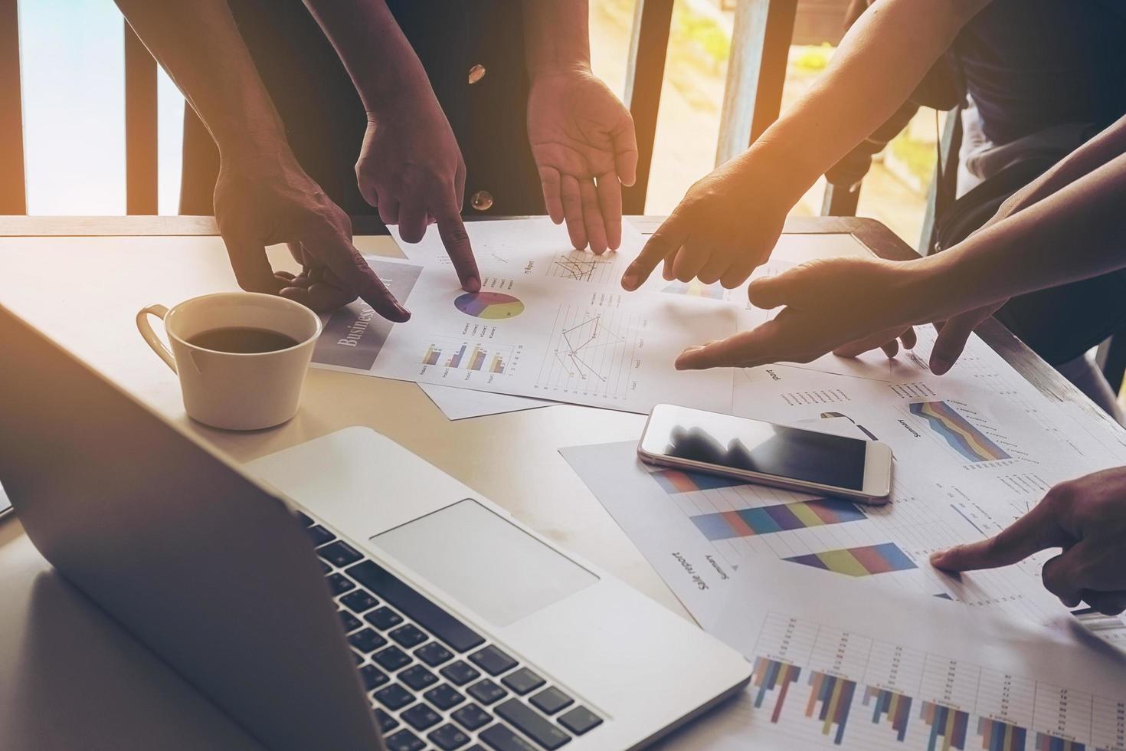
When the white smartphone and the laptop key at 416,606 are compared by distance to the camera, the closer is the laptop key.
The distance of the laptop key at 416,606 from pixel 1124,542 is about 13.3 inches.
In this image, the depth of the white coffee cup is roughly 31.6 inches.
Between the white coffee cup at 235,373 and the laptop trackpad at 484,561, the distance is 7.1 inches.
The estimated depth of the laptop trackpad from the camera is 28.5 inches.
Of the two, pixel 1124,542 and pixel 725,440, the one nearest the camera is pixel 1124,542.
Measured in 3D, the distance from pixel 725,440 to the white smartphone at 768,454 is 1.0 inches.
